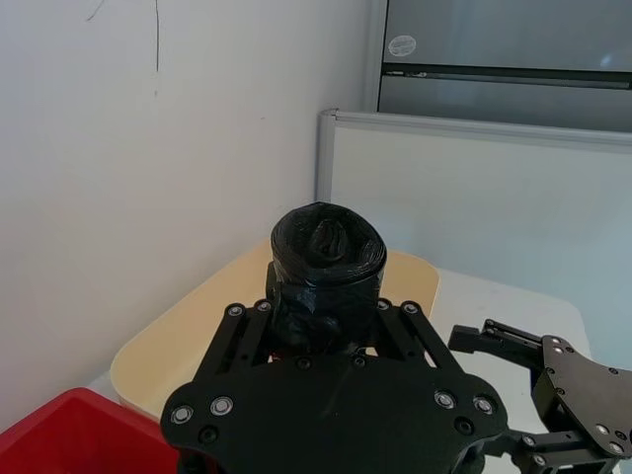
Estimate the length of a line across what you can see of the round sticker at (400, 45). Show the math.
Physical span ≈ 7.3 cm
Opposite edges: (387, 45), (416, 45)
Span in pixels = 416 − 387 = 29 px
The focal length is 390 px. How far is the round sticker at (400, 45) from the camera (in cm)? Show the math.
Depth = focal length × physical span ÷ span in pixels = 390 × 7.3 ÷ 29 = 98.2 cm
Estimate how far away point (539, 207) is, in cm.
71.3
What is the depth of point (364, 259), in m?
0.144
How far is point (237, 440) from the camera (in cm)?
11.0
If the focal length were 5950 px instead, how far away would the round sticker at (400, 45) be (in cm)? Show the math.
Depth = focal length × physical span ÷ span in pixels = 5950 × 7.3 ÷ 29 = 1497.8 cm
